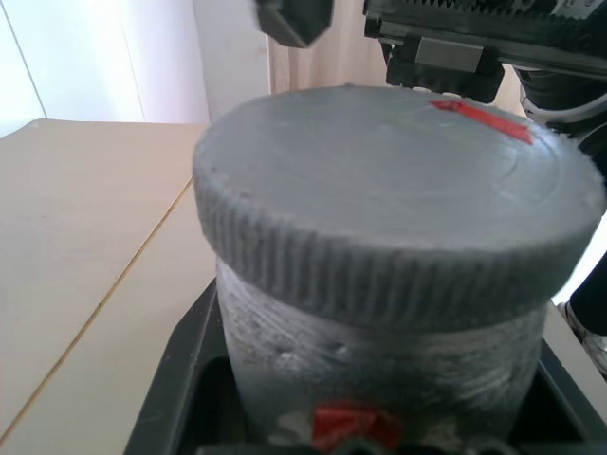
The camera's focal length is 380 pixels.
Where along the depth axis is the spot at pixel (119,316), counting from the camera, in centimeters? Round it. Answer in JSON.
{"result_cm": 30}

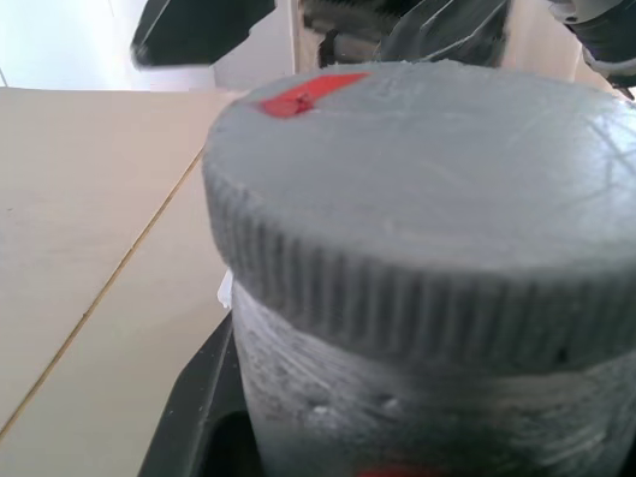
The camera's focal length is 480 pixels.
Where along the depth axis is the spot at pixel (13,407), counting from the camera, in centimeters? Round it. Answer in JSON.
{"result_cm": 27}

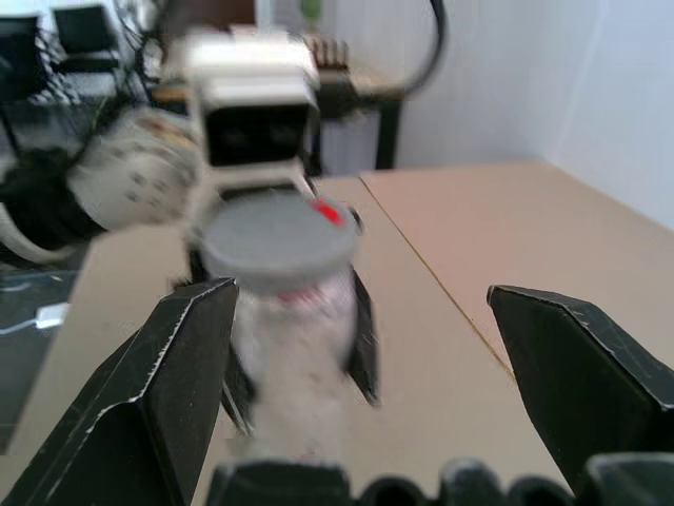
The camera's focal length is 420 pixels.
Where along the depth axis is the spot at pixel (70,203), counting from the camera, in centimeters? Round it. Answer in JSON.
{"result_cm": 23}

